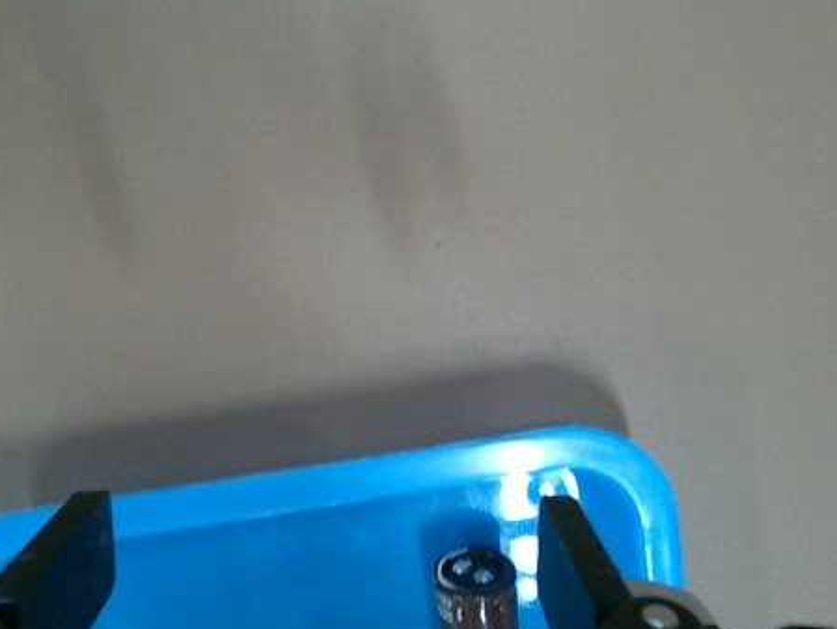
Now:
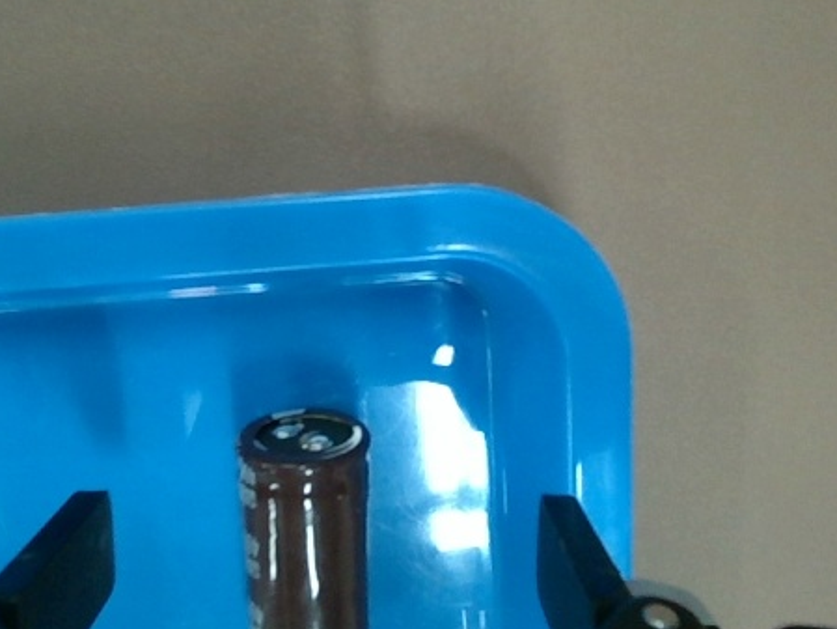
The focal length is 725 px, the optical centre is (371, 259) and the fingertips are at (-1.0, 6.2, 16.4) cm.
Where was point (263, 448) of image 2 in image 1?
[452, 585]
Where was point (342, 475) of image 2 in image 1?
[501, 600]
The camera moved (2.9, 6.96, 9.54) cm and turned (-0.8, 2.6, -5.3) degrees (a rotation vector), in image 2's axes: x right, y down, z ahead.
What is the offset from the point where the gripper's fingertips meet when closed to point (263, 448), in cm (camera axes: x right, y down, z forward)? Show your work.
Match in image 1: (452, 585)
Lens distortion: small
Without the rotation = (452, 585) rotated by (0.8, -2.6, 5.3) degrees = (389, 576)
Shift in y = 576 - 448 = 128 px
Pixels from centre = 576 - 259 = 317 px
Depth = (focal length * move down - pixels from centre * move ahead) / shift = (725 * 6.96 - 317 * 9.54) / 128 = (5046 - 3024.18) / 128 = 2021.82 / 128 = 15.8 cm
Right of the camera = (x - centre x) * depth / focal length = (263 - 371) * 15.8 / 725 = -2.4 cm
Down from the camera = (y - centre y) * depth / focal length = (448 - 259) * 15.8 / 725 = 4.1 cm
Offset = (right, down, depth) - fingertips = (-2.4, 4.1, 15.8) - (-1.0, 6.2, 16.4) = (-1.4, -2.1, -0.6) cm
If I closed now, would that point be between the fingertips? no
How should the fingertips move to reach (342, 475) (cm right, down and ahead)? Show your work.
Match in image 1: (501, 600)
Lens distortion: small
Without the rotation = (501, 600) rotated by (0.8, -2.6, 5.3) degrees = (436, 595)
Shift in y = 595 - 475 = 120 px
Pixels from centre = 595 - 259 = 336 px
Depth = (focal length * move down - pixels from centre * move ahead) / shift = (725 * 6.96 - 336 * 9.54) / 120 = (5046 - 3205.44) / 120 = 1840.56 / 120 = 15.3 cm
Right of the camera = (x - centre x) * depth / focal length = (342 - 371) * 15.3 / 725 = -0.6 cm
Down from the camera = (y - centre y) * depth / focal length = (475 - 259) * 15.3 / 725 = 4.6 cm
Offset = (right, down, depth) - fingertips = (-0.6, 4.6, 15.3) - (-1.0, 6.2, 16.4) = (0.4, -1.6, -1.1) cm
If I closed now, would that point be between the fingertips? maybe
